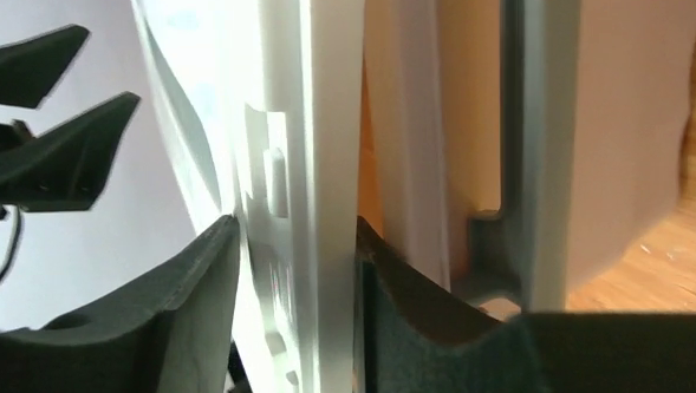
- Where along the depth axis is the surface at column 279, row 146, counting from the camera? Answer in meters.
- Roughly 0.104 meters from the viewpoint.
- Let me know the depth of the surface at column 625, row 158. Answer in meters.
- I'd say 0.179 meters.
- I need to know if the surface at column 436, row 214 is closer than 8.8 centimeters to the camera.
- No
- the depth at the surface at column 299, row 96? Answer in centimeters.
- Roughly 9.5 centimeters.
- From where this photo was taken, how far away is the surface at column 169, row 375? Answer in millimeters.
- That's 77 millimeters.
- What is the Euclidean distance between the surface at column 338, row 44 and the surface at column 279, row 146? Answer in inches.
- Close to 1.0 inches.
